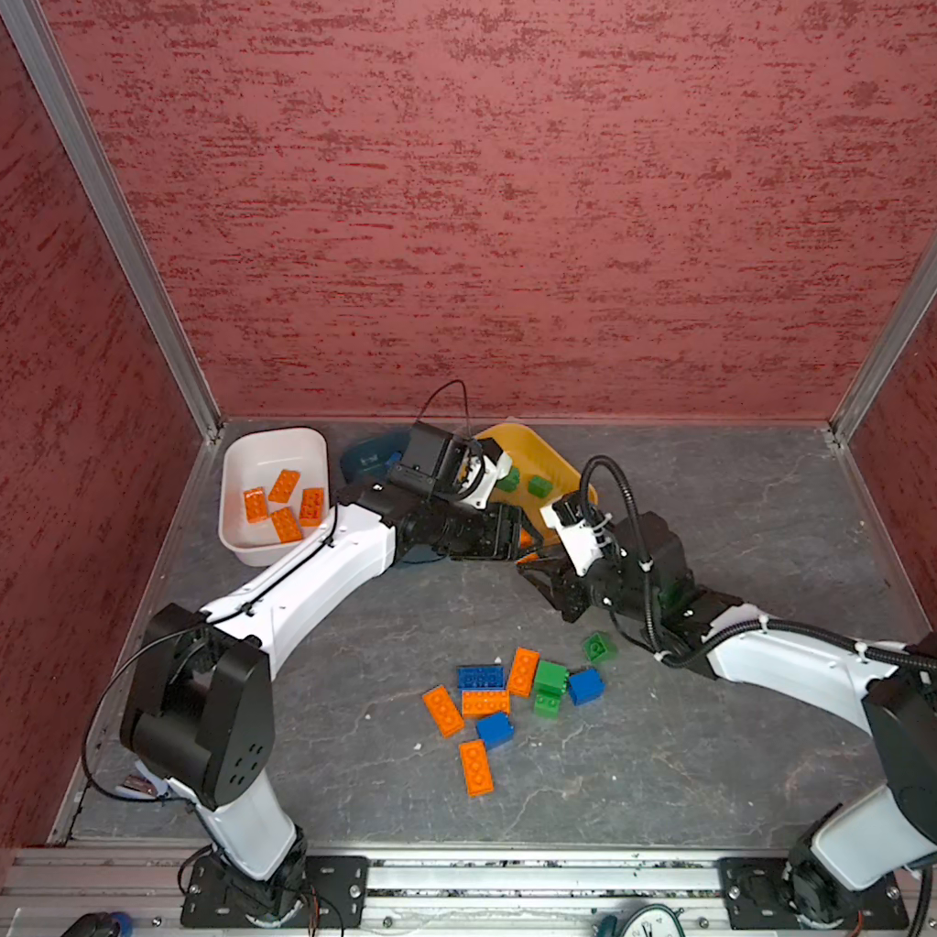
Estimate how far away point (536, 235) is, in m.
0.971
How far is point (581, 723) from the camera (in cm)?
88.9
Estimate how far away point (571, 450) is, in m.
1.205
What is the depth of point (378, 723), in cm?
89.0
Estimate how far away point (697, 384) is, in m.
1.202
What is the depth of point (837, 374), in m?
1.185
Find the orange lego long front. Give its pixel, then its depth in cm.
(474, 764), 84.7 cm
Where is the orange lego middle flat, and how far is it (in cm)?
(475, 702), 88.5 cm
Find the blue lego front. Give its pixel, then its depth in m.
(497, 729), 0.878 m
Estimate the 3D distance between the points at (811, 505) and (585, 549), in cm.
56.1
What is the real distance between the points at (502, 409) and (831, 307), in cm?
58.0
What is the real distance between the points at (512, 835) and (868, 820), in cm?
40.4
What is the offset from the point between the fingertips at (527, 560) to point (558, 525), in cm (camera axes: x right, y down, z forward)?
3.2, -5.1, -9.5
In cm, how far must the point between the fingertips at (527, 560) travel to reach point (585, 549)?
11.4
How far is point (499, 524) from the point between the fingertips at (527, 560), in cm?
12.3
